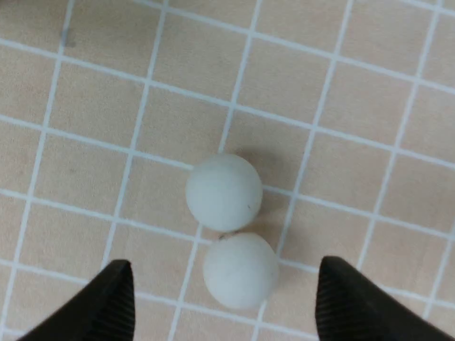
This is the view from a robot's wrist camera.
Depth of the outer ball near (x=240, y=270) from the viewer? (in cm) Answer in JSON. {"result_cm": 20.8}
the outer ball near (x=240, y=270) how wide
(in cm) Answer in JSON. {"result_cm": 3.8}
